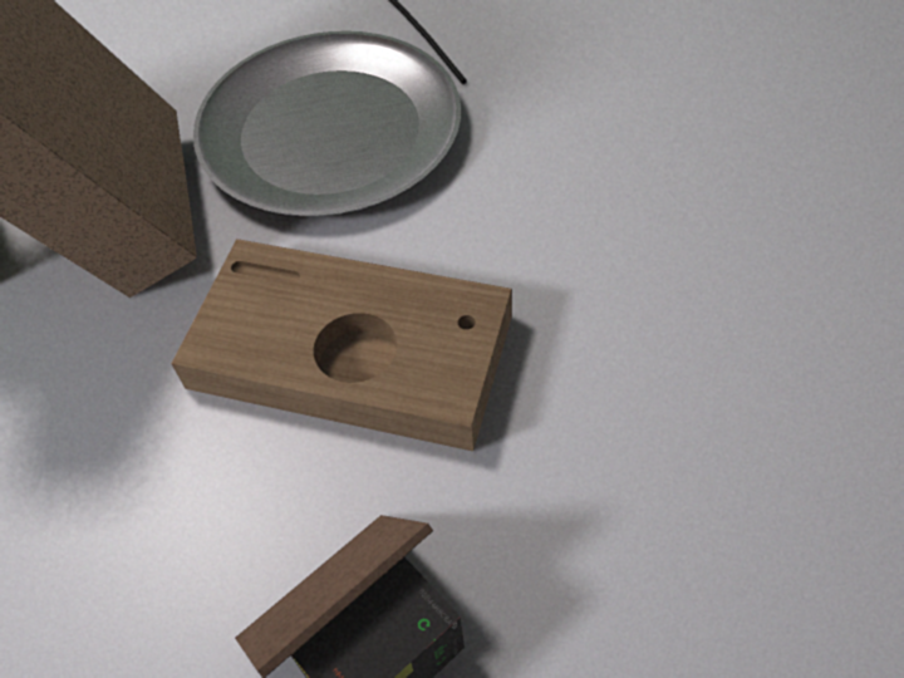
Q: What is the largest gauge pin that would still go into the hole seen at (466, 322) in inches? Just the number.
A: 0.4
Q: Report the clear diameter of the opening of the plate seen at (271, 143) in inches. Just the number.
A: 6.5
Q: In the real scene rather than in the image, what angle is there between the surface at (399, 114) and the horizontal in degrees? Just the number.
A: 0
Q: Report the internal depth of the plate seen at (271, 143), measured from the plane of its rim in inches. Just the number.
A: 0.4
